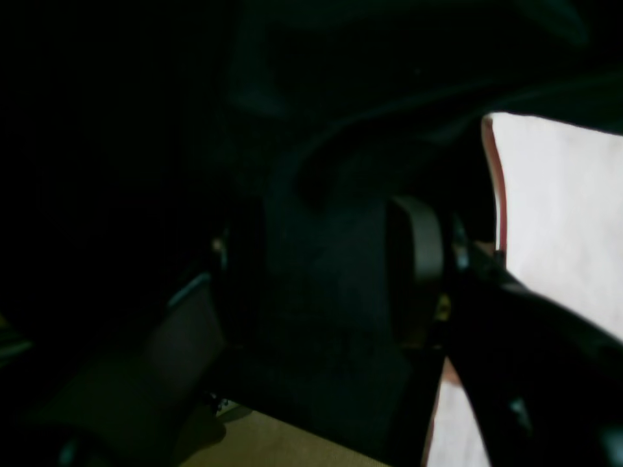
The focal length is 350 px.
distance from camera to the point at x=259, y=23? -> Estimated at 184 mm.
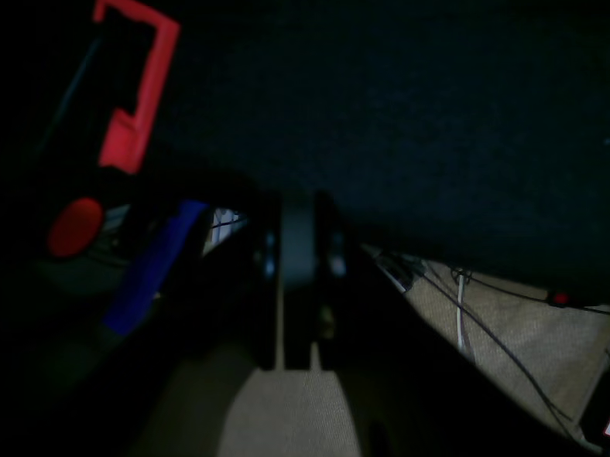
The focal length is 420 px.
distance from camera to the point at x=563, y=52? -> Estimated at 103 mm.
